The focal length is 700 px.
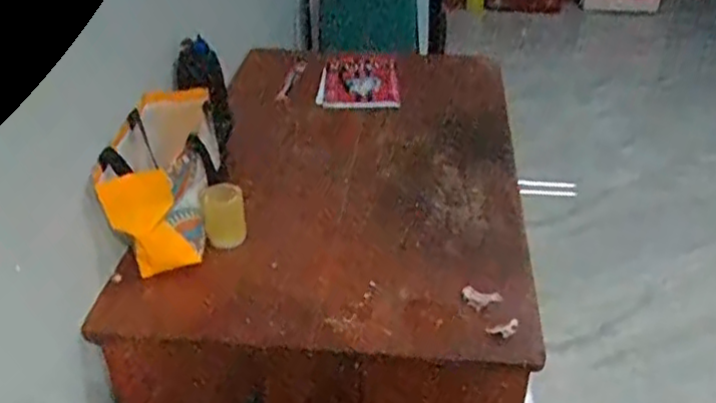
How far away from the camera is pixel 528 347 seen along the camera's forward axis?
97.1cm

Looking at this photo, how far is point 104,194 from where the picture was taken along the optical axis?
100.4cm

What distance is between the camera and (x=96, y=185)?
1.004m

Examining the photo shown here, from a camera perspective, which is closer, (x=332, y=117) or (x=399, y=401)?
(x=399, y=401)

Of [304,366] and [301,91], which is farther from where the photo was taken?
[301,91]

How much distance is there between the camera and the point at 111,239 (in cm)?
106.1

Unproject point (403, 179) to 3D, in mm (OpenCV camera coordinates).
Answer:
(92, -43, 1401)

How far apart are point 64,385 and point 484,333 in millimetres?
657

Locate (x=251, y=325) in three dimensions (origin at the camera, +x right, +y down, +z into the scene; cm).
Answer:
(-16.8, 19.4, 109.6)

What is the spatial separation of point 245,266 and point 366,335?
0.281 meters

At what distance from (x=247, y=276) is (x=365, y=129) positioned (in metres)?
0.431

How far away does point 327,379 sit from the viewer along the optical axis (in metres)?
1.054

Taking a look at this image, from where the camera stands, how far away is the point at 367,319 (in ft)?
3.383

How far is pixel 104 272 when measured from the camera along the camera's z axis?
1.073 meters

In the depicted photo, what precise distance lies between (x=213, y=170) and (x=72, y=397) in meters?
0.418

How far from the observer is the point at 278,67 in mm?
1695

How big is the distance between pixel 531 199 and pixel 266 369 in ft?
5.175

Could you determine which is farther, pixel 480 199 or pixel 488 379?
pixel 480 199

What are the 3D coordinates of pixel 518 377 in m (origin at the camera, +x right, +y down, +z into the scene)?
(0.224, 0.245, 0.972)

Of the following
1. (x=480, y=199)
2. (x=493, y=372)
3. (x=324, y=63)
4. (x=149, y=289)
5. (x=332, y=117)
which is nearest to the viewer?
(x=493, y=372)

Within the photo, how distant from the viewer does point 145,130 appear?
3.854 ft

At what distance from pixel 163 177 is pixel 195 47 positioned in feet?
1.182

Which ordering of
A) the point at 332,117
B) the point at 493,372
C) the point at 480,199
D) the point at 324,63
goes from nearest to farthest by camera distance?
the point at 493,372, the point at 480,199, the point at 332,117, the point at 324,63
